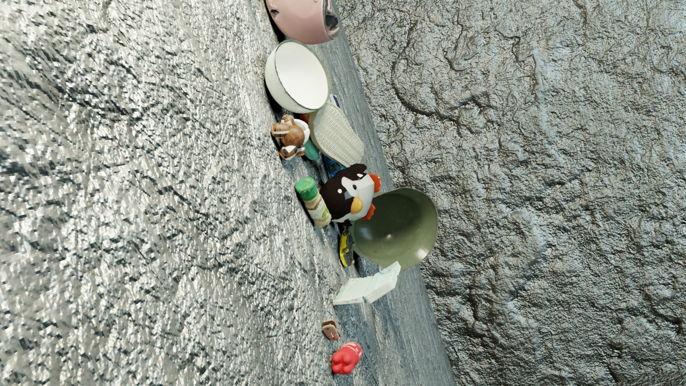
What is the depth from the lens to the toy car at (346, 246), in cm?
121.0
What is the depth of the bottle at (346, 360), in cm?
92.4
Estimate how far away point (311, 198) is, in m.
0.99
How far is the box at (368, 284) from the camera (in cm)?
107.3
